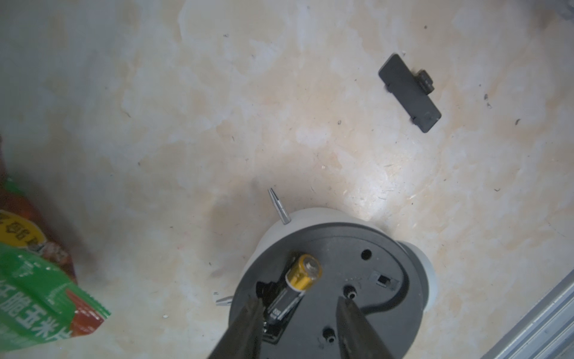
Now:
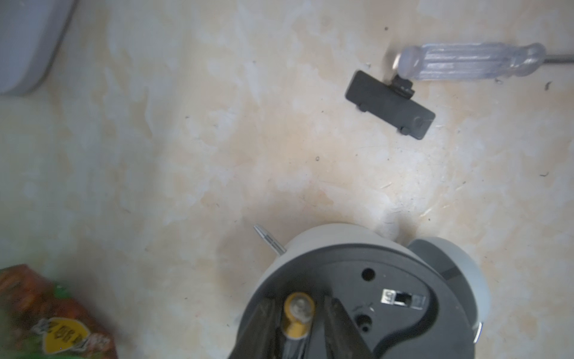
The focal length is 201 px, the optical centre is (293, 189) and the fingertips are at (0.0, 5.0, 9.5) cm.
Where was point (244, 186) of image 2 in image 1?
[265, 127]
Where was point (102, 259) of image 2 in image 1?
[80, 161]
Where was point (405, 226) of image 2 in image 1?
[392, 205]
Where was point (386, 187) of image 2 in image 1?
[387, 166]
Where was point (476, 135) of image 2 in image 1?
[463, 143]
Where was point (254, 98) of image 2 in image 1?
[299, 43]
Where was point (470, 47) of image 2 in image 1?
[477, 71]
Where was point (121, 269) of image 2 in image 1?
[101, 178]
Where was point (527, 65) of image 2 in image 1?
[510, 100]
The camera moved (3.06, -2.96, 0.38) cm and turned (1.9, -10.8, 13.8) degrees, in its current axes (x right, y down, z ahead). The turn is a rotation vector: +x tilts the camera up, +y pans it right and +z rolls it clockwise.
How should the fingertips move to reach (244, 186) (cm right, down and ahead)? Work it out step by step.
In image 1: (265, 127)
Lens distortion: small
Corrected for the turn = (265, 127) rotated by (-1.9, 10.8, -13.8) degrees = (290, 139)
Disparity in y = 139 - 186 = -47 px
Pixels from centre = 139 - 189 = -50 px
Depth = (focal length * move down - pixels from centre * move ahead) / disparity = (201 * (-2.96) - (-50) * 0.38) / (-47) = (-594.96 - (-19)) / (-47) = -575.96 / (-47) = 12.3 cm
Right of the camera = (x - centre x) * depth / focal length = (244 - 293) * 12.3 / 201 = -3.0 cm
Down from the camera = (y - centre y) * depth / focal length = (186 - 189) * 12.3 / 201 = -0.2 cm
From the fingertips = (right, down, depth) - fingertips = (-3.0, -0.2, 12.3) - (0.0, 5.0, 9.5) = (-3.0, -5.2, 2.8) cm
Would the fingertips close on that exact spot? no
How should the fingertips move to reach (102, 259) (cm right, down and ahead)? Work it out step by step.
In image 1: (80, 161)
Lens distortion: small, but non-square pixels can throw off triangulation
Estimated depth ~ 14.5 cm
Right of the camera ~ -13.8 cm
Down from the camera ~ 4.7 cm
From the fingertips = (right, down, depth) - fingertips = (-13.8, 4.7, 14.5) - (0.0, 5.0, 9.5) = (-13.8, -0.3, 5.0) cm
Would the fingertips close on that exact spot? no
